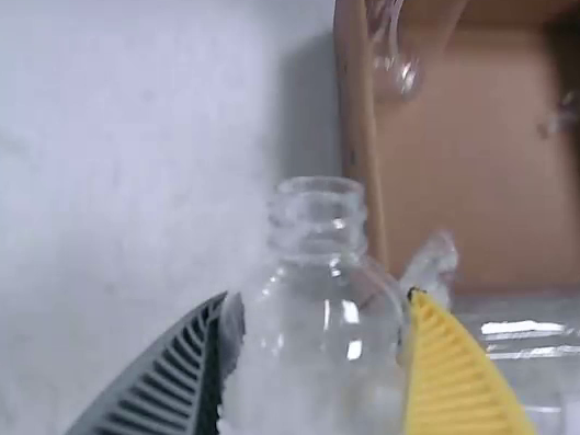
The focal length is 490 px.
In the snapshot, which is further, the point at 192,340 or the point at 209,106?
the point at 209,106

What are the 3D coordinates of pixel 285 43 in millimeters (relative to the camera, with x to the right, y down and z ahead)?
(-2, -95, 274)

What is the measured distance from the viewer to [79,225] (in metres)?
0.230

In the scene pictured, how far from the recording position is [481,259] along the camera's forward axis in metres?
0.239

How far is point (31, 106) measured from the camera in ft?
0.816

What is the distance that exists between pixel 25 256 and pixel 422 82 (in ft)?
0.705

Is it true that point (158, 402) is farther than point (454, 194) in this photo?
No

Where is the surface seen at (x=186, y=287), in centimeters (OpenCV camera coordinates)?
(-4.7, 3.2, 22.4)

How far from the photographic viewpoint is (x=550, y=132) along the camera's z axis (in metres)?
0.267

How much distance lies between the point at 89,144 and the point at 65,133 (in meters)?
0.013

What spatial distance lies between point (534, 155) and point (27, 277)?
0.255 metres

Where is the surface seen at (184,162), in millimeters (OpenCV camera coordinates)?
(-52, -27, 245)

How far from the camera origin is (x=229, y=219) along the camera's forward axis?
0.237 metres

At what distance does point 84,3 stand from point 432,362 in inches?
10.41

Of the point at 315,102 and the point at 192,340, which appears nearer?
the point at 192,340

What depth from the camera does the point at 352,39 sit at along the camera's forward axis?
0.751 ft

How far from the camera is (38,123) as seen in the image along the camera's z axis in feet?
0.806

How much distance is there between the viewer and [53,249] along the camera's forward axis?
0.225 m

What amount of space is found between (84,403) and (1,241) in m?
0.082

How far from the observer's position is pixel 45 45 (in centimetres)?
26.1
